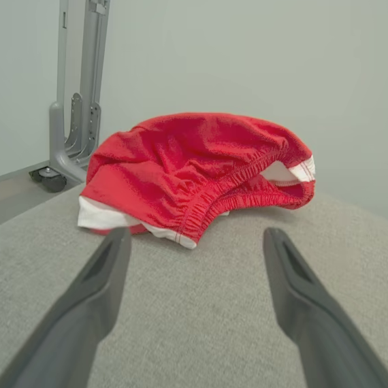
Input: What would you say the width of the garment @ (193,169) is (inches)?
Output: 5.1 in
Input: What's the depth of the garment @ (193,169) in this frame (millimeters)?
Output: 334 mm
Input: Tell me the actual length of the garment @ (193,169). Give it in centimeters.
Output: 24.1 cm
